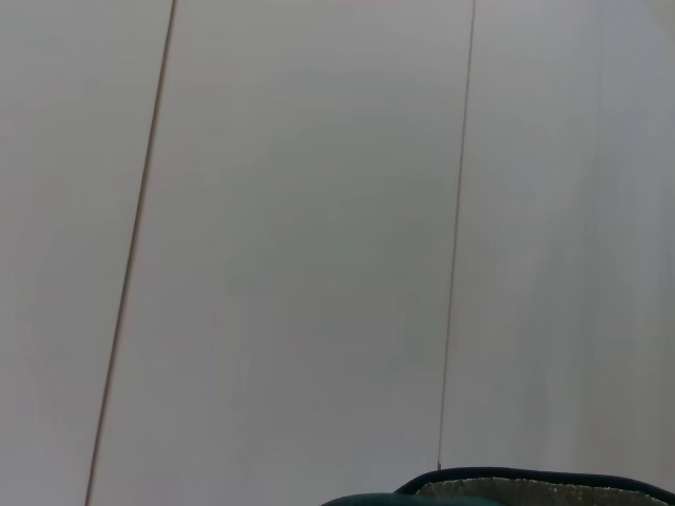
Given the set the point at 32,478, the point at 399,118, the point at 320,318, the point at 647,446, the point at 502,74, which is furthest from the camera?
the point at 647,446

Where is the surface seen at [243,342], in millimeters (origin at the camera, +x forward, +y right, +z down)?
(501, -68, 67)

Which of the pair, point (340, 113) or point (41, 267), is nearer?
point (41, 267)

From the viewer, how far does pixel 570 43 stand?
946mm

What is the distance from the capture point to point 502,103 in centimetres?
80.0

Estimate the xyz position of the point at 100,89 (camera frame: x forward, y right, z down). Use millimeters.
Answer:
(430, -152, -111)

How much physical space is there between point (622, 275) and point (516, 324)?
0.343m

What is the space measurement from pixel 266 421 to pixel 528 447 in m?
0.425

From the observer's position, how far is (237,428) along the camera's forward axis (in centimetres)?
49.3

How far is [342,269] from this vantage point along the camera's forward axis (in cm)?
58.3

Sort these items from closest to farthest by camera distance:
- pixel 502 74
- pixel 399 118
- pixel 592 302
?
pixel 399 118 < pixel 502 74 < pixel 592 302

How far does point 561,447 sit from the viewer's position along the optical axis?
86.0cm

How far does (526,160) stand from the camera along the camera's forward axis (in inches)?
32.89

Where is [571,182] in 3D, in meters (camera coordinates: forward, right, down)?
(0.922, 0.343, -0.105)

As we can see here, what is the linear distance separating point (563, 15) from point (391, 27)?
408 mm

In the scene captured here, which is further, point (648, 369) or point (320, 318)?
point (648, 369)

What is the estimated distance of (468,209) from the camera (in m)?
0.735

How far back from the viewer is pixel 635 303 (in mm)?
1067

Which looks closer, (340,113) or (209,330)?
(209,330)

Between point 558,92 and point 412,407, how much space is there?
0.522 meters

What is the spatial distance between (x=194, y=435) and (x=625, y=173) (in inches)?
34.62

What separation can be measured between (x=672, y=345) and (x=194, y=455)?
3.338 feet

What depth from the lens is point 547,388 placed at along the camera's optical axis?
0.842m
